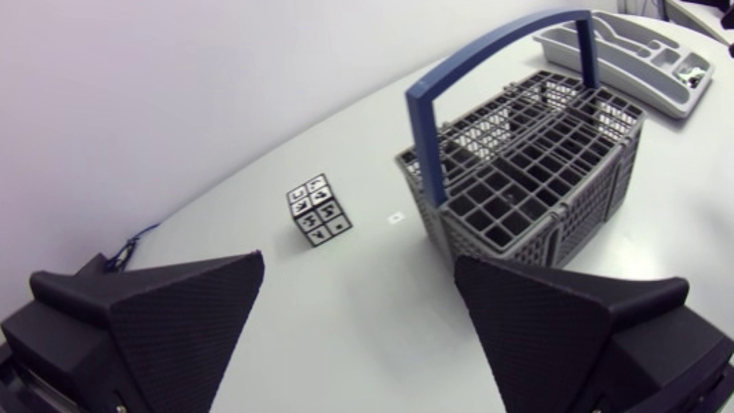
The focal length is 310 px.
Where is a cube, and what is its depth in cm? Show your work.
Pixel: (314, 207)
Edges: (302, 185), (331, 237)
Apparent size = √((331 - 302)² + (237 - 185)²) = 60 px
Actual size ≈ 7.8 cm
Depth = focal length × actual size / apparent size = 310 × 7.8 / 60 = 40.3 cm
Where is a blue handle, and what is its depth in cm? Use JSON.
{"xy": [456, 66], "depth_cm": 17.6}
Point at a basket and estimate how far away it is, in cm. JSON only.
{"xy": [519, 171], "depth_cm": 21.4}
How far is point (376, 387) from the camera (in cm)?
24.4
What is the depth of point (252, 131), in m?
0.66
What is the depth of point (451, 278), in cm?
30.3
